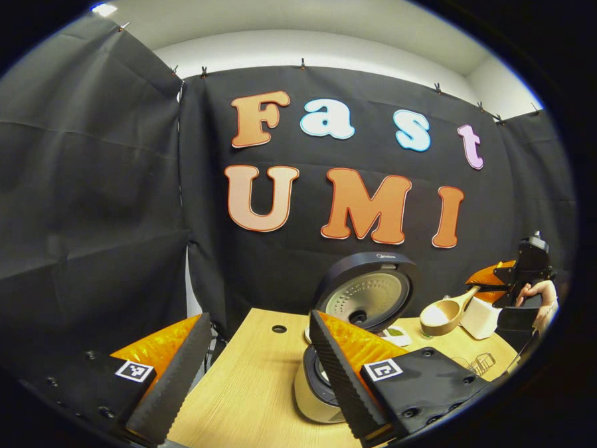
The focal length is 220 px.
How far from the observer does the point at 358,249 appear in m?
0.862

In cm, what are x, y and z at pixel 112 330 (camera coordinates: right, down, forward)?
(-59.2, 41.6, 41.2)

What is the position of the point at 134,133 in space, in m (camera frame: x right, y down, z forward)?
(-0.595, -0.399, 0.551)

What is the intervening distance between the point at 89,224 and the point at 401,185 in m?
1.146

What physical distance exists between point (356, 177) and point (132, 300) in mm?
1033

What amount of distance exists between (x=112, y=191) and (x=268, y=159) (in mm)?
636

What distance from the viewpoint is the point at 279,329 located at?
0.721 m

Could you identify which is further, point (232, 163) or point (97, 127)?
point (232, 163)

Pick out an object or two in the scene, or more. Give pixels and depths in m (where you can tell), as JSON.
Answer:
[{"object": "dark lid", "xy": [366, 290], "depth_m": 0.386}, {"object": "rice cooker", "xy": [326, 382]}]

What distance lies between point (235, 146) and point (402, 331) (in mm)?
1155

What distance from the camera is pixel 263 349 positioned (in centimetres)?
56.6

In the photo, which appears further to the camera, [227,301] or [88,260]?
[227,301]

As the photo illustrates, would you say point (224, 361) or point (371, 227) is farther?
point (371, 227)

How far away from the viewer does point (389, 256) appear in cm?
35.2

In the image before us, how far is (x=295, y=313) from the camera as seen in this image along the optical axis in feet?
2.952

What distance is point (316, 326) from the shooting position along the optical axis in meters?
0.135

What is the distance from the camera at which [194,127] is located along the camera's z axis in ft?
2.841

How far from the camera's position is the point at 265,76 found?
33.13 inches
